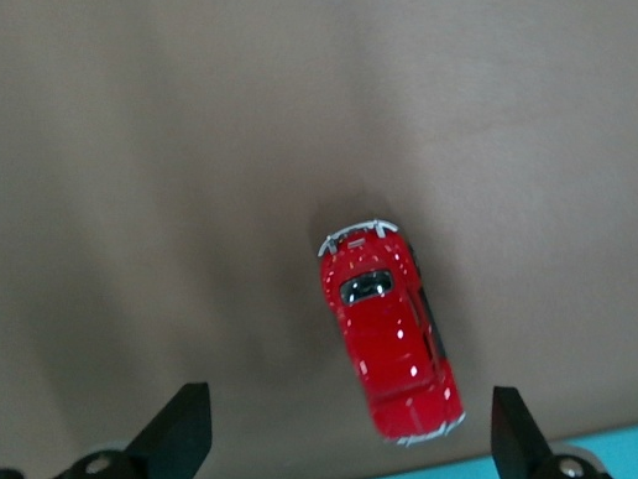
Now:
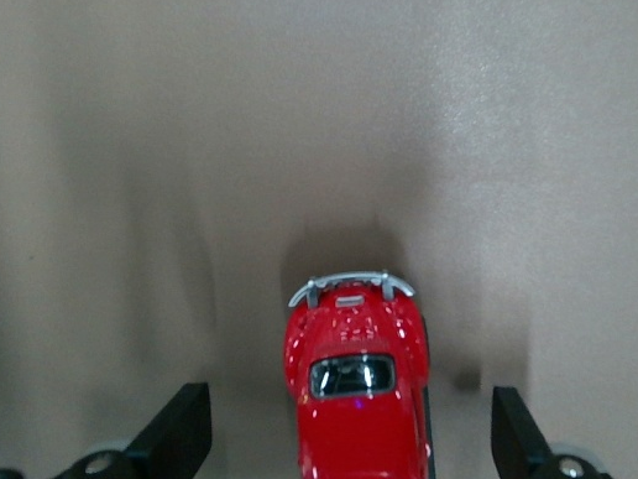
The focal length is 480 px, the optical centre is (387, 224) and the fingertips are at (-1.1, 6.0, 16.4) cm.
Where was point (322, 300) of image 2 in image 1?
[339, 247]
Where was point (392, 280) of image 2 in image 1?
[381, 223]
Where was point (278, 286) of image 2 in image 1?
[309, 246]
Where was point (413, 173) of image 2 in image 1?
[382, 150]
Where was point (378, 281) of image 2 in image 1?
[372, 226]
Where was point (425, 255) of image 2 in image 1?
[402, 202]
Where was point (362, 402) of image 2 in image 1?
[376, 301]
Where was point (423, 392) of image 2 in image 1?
[417, 290]
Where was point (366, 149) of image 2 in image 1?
[346, 139]
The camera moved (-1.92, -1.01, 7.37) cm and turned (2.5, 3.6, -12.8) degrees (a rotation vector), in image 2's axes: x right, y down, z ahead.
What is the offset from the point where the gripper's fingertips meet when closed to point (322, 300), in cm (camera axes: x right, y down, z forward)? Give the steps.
In image 1: (339, 247)
Lens distortion: small
With the camera's turn undone = (339, 247) rotated by (-2.5, -3.6, 12.8) degrees = (302, 253)
Parallax in y = 253 − 300 = -47 px
Pixels from centre = 253 − 224 = 29 px
Depth = (focal length × move down − pixels from centre × move ahead) / parallax = (480 × (-1.01) − 29 × 7.37) / (-47) = (-484.8 − 213.73) / (-47) = -698.53 / (-47) = 14.9 cm
Right of the camera = (x − centre x) × depth / focal length = (322 − 387) × 14.9 / 480 = -2.0 cm
Down from the camera = (y − centre y) × depth / focal length = (300 − 224) × 14.9 / 480 = 2.4 cm
Offset = (right, down, depth) − fingertips = (-2.0, 2.4, 14.9) − (-1.1, 6.0, 16.4) = (-0.9, -3.6, -1.5) cm
Is that point where the fingertips would close? no
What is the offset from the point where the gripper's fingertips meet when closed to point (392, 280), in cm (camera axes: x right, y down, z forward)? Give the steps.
In image 1: (381, 223)
Lens distortion: small
With the camera's turn undone = (381, 223) rotated by (-2.5, -3.6, 12.8) degrees = (349, 239)
Parallax in x = 349 − 392 = -43 px
Pixels from centre = 349 − 387 = -38 px
Depth = (focal length × move right − pixels from centre × move ahead) / parallax = (480 × (-1.92) − (-38) × 7.37) / (-43) = (-921.6 − (-280.06)) / (-43) = -641.54 / (-43) = 14.9 cm
Right of the camera = (x − centre x) × depth / focal length = (392 − 387) × 14.9 / 480 = 0.2 cm
Down from the camera = (y − centre y) × depth / focal length = (280 − 224) × 14.9 / 480 = 1.7 cm
Offset = (right, down, depth) − fingertips = (0.2, 1.7, 14.9) − (-1.1, 6.0, 16.4) = (1.3, -4.3, -1.5) cm
Is that point where the fingertips would close? no
